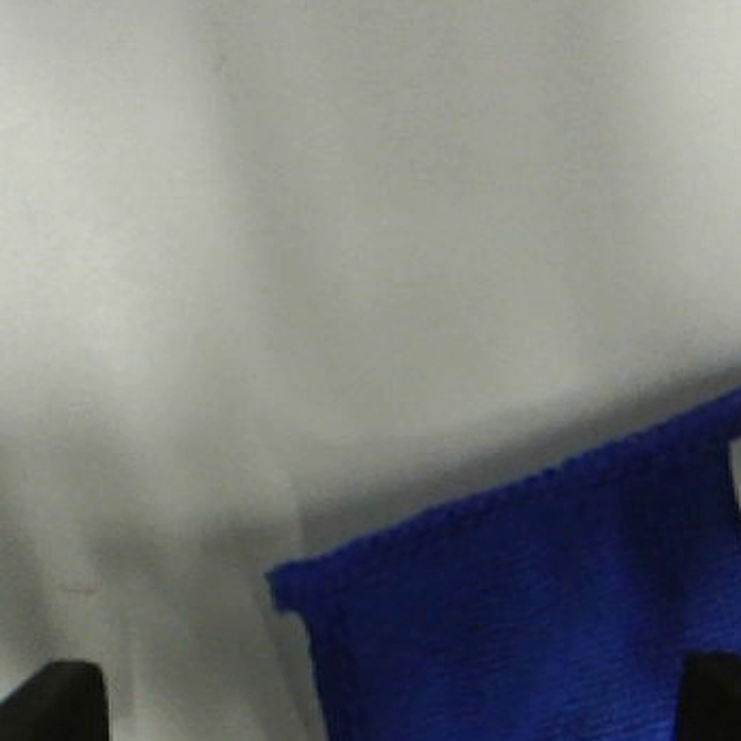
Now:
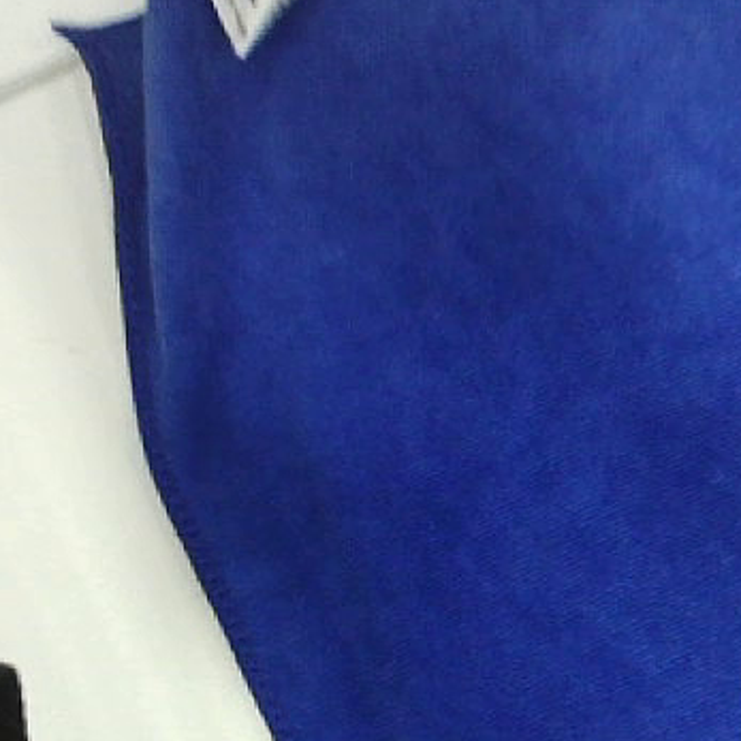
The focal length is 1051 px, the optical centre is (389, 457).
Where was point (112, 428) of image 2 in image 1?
out of view
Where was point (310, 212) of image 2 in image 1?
out of view
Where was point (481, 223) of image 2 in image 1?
out of view
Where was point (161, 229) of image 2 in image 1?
out of view
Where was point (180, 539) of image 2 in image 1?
out of view
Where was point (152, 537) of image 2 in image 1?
out of view
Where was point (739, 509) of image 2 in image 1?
out of view
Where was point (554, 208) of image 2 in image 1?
out of view
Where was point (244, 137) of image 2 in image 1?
out of view
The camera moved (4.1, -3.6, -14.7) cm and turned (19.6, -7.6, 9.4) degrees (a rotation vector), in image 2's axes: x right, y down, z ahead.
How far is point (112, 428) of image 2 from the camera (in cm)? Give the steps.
Match in image 1: out of view, so can't triangulate
Depth: about 27.5 cm
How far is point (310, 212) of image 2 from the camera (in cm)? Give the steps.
Match in image 1: out of view, so can't triangulate
Depth: about 27.4 cm
